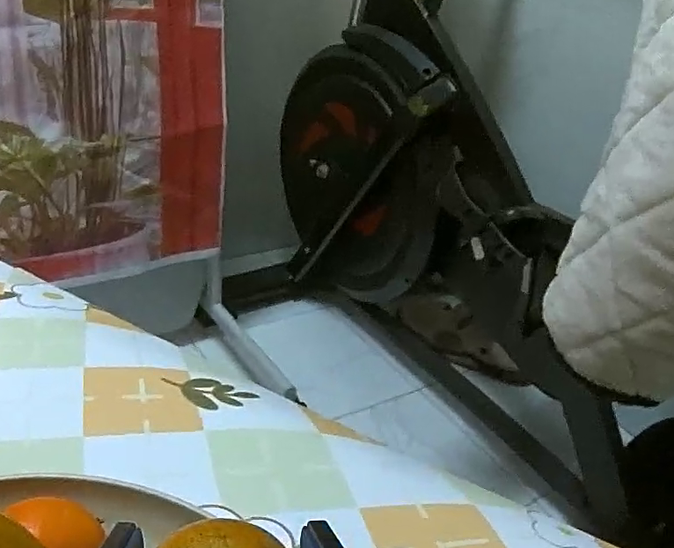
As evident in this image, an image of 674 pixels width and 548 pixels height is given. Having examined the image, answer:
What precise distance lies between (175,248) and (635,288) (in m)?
0.749

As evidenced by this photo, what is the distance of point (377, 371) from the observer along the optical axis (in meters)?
1.184

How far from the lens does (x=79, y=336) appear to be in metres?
0.343

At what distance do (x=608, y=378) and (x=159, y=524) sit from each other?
471 millimetres

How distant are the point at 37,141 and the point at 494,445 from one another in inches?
33.20

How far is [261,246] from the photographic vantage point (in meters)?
1.475

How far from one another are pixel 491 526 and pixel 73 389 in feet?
0.677

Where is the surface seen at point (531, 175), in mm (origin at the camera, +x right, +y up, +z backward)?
(370, 193, -1208)

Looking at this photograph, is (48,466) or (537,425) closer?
(48,466)

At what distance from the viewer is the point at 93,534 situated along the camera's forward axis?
0.625 ft

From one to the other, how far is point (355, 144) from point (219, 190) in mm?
249

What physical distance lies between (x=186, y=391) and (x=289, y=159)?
3.460 feet

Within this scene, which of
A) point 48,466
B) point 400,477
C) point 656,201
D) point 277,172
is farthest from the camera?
point 277,172

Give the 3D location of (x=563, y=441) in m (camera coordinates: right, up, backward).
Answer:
(0.382, -0.260, -1.020)

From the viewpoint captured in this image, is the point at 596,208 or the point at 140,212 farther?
the point at 140,212

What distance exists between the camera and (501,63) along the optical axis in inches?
47.28

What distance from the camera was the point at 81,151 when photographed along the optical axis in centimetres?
90.1

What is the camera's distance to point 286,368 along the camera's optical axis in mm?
1152

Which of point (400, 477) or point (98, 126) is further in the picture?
point (98, 126)

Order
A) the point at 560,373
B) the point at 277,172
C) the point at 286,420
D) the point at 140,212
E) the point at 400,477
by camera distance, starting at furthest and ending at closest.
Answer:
the point at 277,172, the point at 140,212, the point at 560,373, the point at 286,420, the point at 400,477

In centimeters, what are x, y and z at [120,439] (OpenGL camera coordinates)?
(-9.5, -7.2, -27.3)

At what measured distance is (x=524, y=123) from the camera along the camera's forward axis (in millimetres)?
1194

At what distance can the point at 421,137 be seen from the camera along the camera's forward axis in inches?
39.28
